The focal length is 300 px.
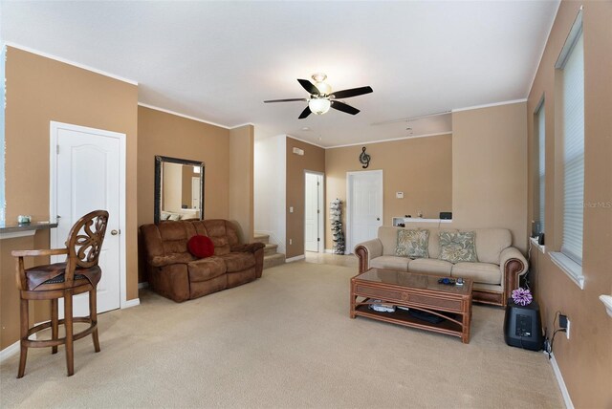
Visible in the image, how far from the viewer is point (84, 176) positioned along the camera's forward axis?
10.7 feet

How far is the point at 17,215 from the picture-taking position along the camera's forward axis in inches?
110

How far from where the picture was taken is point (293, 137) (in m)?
6.52

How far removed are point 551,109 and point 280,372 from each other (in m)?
3.03

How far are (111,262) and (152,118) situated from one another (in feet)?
7.31

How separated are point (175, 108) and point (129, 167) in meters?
1.47

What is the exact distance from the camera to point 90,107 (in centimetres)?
328

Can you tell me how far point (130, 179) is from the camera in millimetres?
3613

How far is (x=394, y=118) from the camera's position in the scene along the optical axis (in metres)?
5.09

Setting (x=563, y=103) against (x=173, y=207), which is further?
(x=173, y=207)

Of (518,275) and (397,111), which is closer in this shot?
(518,275)

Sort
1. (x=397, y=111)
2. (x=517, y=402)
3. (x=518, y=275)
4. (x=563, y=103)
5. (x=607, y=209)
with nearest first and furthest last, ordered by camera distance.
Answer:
(x=607, y=209) < (x=517, y=402) < (x=563, y=103) < (x=518, y=275) < (x=397, y=111)

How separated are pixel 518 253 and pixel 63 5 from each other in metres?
4.95

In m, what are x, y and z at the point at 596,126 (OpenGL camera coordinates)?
(1.41, 0.38, -1.48)

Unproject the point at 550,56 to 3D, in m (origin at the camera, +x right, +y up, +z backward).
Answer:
(2.07, 1.25, -2.58)

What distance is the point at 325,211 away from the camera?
767 centimetres

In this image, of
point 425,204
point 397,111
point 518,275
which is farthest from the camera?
point 425,204

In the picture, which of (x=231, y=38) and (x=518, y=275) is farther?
(x=518, y=275)

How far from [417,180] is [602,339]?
5.41 meters

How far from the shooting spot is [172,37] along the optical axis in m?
2.66

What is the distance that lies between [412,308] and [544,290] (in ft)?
3.84

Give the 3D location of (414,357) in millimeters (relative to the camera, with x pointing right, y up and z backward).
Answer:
(869, -1229, -2441)

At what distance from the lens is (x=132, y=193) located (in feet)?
11.9
